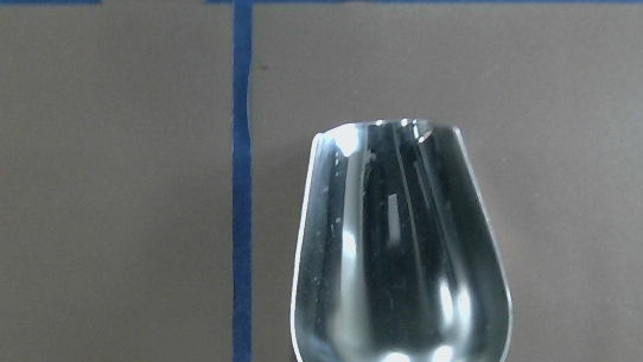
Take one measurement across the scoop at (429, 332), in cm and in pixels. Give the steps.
True size ≈ 11.0 cm
Opposite edges: (291, 332), (510, 332)
Size in pixels = 510 − 291 = 219 px
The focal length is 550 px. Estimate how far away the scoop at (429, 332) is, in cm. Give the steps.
Distance = focal length × true size / size in pixels = 550 × 11.0 / 219 = 27.6 cm
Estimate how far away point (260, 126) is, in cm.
28.4
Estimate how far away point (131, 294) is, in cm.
28.4
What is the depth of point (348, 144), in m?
0.274
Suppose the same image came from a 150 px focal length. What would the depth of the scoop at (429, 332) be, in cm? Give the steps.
Distance = focal length × true size / size in pixels = 150 × 11.0 / 219 = 7.5 cm
